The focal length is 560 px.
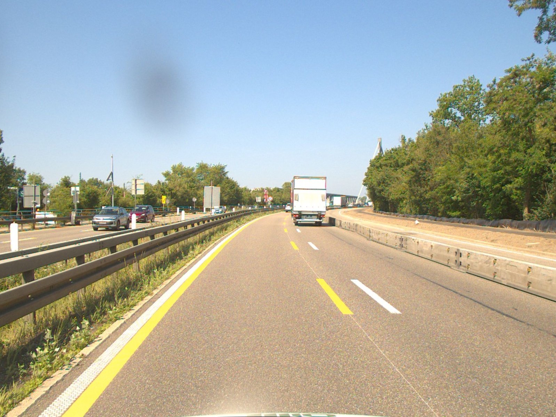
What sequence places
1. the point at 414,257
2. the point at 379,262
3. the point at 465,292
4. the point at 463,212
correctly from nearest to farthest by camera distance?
the point at 465,292 < the point at 379,262 < the point at 414,257 < the point at 463,212

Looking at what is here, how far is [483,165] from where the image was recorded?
38183mm

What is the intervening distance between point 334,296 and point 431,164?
46.6m

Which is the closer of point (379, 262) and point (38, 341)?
point (38, 341)

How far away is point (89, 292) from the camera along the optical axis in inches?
333

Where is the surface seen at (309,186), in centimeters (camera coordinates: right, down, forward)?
(214, -145, 3895)

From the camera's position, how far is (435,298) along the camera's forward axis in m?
9.42

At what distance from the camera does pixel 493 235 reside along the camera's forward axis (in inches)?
986

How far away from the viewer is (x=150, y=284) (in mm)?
9696

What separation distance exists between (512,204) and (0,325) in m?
37.6

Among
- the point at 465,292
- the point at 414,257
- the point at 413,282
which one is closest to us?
the point at 465,292

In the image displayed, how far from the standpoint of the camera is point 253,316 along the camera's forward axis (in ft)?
25.6

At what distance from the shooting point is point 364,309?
27.4 feet

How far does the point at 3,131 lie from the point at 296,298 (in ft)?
151

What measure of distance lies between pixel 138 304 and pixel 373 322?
3498mm

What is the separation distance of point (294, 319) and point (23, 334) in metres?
3.34

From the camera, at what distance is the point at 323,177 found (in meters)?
39.0

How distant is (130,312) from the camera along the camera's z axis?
25.7ft

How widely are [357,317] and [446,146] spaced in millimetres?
48380

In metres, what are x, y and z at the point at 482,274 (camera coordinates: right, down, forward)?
(4.59, 1.40, 12.75)

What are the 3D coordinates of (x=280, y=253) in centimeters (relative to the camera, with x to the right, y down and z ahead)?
(7, 133, 1764)

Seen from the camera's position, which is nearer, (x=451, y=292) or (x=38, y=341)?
(x=38, y=341)

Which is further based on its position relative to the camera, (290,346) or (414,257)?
(414,257)
